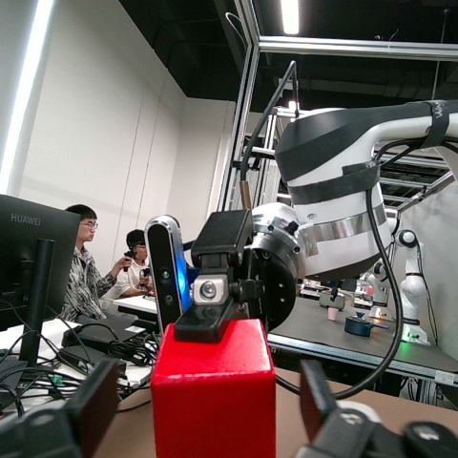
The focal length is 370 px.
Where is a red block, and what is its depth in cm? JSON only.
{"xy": [213, 390], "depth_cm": 14.4}
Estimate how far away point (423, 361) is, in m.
1.86
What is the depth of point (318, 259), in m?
0.39
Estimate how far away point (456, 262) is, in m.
2.21
